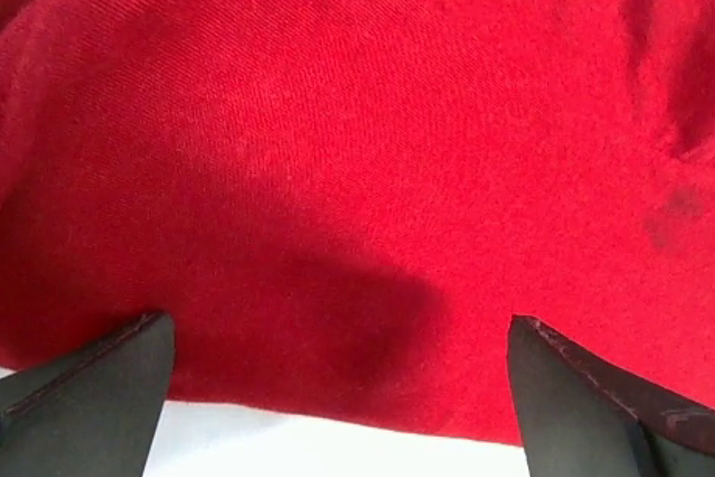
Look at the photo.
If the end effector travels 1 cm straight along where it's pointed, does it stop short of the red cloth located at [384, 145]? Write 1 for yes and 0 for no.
1
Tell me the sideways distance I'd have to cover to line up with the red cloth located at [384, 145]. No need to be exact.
1 cm right
